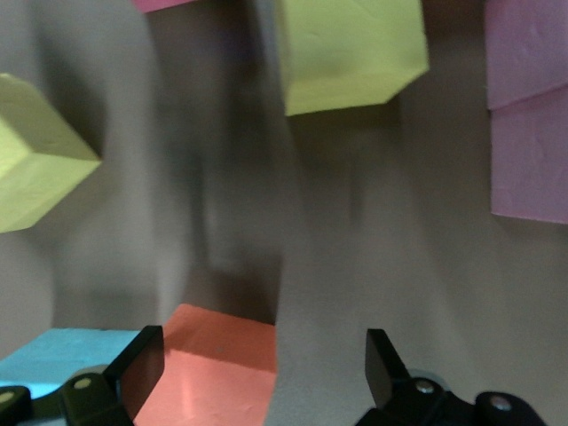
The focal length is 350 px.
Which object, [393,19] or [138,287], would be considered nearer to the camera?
[393,19]

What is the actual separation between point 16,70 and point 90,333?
0.515 feet

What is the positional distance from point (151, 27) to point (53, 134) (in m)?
0.082

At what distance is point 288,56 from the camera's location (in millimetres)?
149

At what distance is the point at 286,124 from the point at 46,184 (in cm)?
13.0

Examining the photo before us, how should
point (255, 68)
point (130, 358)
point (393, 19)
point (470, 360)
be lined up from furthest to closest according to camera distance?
point (470, 360)
point (255, 68)
point (393, 19)
point (130, 358)

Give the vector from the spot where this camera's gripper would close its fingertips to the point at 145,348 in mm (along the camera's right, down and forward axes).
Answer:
(-44, -11, -32)

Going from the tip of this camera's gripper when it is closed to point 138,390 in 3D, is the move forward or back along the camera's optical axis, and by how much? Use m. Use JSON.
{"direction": "back", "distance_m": 0.038}

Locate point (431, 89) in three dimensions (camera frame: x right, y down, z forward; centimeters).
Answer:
(8.7, -7.7, 20.5)

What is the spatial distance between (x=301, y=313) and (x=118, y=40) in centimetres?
19.4

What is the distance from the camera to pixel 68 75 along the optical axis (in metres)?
0.196

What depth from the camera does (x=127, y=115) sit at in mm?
199

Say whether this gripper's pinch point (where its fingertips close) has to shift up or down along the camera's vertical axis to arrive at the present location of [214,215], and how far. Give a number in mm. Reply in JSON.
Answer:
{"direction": "up", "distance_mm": 63}

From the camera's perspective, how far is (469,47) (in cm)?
20.4

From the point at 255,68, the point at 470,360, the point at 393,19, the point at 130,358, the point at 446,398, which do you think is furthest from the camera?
the point at 470,360

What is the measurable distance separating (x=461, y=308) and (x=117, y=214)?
22.0 centimetres

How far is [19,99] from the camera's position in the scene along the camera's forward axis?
0.540 feet

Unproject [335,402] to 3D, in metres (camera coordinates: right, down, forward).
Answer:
(0.031, 0.119, 0.219)

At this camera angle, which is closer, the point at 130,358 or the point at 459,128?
the point at 130,358

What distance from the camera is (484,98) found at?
0.207 m

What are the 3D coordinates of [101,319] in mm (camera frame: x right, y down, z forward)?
(-113, 62, 208)

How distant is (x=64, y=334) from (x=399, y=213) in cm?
21.2

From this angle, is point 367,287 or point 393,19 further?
point 367,287

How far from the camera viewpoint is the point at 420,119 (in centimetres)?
20.6

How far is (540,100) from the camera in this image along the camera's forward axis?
0.560 ft

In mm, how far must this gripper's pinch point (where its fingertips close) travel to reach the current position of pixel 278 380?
66

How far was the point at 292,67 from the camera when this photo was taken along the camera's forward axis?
0.145m
